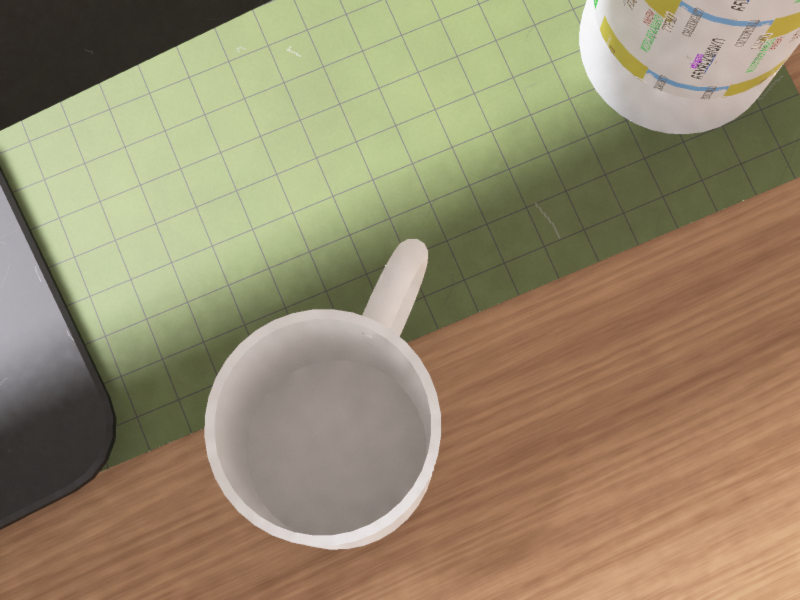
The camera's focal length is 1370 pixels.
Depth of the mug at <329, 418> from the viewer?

Around 19.6 inches

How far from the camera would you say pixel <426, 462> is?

Around 16.2 inches

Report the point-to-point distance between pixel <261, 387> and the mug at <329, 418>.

Around 1.2 inches

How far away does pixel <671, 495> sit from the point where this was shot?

Around 19.6 inches

